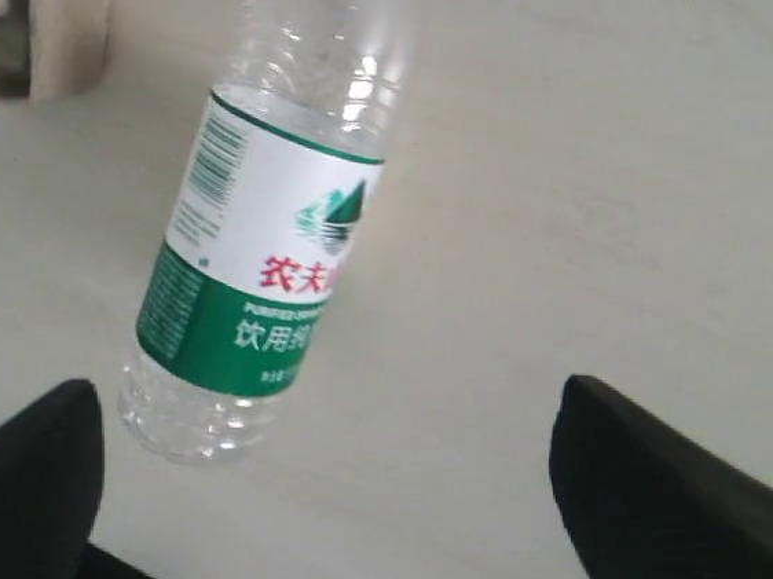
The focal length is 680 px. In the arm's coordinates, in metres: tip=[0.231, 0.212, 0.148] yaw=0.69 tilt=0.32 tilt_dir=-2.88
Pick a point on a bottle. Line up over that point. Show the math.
Bottle: pixel (267, 238)
Going straight down, the gripper lands at: (436, 247)
Gap right in the picture ~ -0.045 m
Gap up in the picture ~ 0.013 m
Picture right, in the arm's axes = (cos(yaw), sin(yaw)) = (cos(0.69), sin(0.69)) = (0.771, 0.637)
Picture up, in the arm's axes = (-sin(yaw), cos(yaw)) = (-0.637, 0.771)
Move = gap right * picture right + gap up * picture up = -0.045 * (0.771, 0.637) + 0.013 * (-0.637, 0.771) = (-0.043, -0.019) m
New position = tip + move = (0.231, 0.212) + (-0.043, -0.019) = (0.188, 0.193) m
Distance to move = sqrt((-0.043)**2 + (-0.019)**2) = 0.047 m
Lined up before moving (within 0.02 m)? 0.047 >= 0.02, so no
